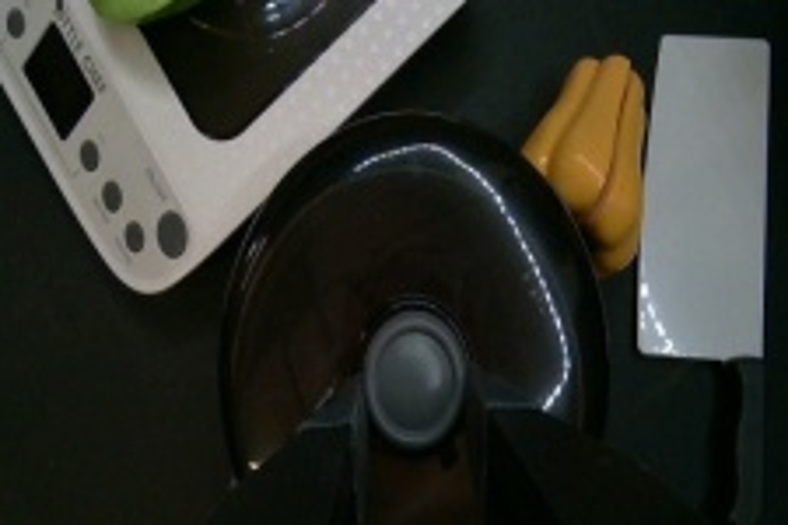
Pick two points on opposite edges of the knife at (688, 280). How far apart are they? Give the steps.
Actual size: about 5.3 cm
Opposite edges: (638, 279), (761, 282)
Size in the image = sqrt((761 - 638)^2 + (282 - 279)^2) = 123 px
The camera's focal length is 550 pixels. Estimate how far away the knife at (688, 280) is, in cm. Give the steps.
Depth = focal length * actual size / size in the image = 550 * 5.3 / 123 = 23.7 cm
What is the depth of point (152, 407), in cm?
24.7
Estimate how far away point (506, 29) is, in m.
0.241
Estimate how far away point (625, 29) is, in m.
0.241
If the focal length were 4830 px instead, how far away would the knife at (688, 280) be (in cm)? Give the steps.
Depth = focal length * actual size / size in the image = 4830 * 5.3 / 123 = 208.1 cm
